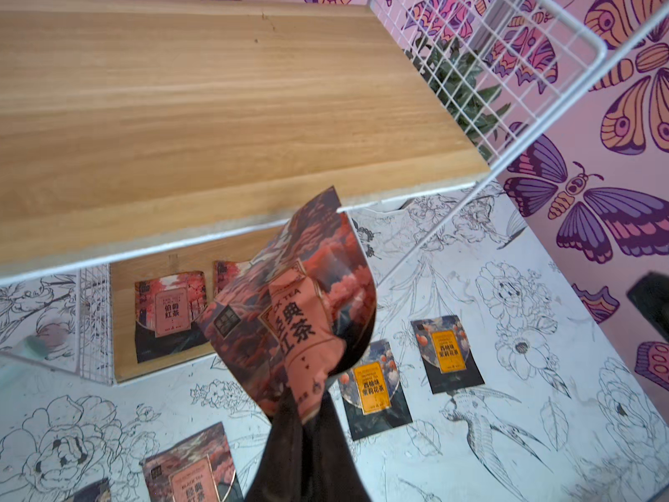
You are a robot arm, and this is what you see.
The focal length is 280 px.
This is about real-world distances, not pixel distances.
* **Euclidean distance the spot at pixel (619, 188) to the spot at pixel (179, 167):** 645 millimeters
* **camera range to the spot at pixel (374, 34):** 233 millimeters
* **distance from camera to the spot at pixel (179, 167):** 126 millimeters
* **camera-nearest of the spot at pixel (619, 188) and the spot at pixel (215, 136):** the spot at pixel (215, 136)
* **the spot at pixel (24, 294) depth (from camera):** 285 millimeters
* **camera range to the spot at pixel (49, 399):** 257 millimeters
